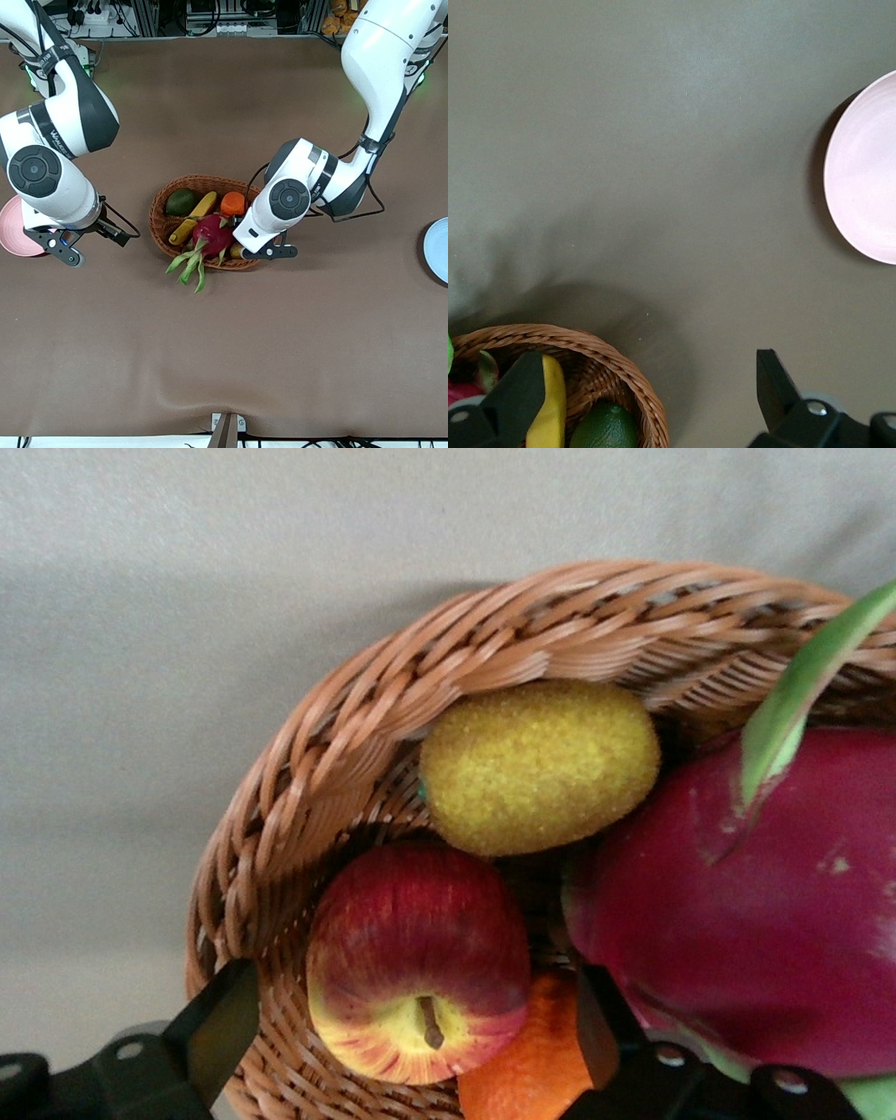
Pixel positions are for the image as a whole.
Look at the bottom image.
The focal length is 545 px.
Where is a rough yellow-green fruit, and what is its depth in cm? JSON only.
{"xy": [538, 768], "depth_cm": 13.4}
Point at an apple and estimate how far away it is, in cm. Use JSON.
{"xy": [417, 960], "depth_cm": 14.4}
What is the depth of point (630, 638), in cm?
13.2
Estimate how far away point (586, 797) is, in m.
0.137
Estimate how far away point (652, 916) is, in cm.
13.8
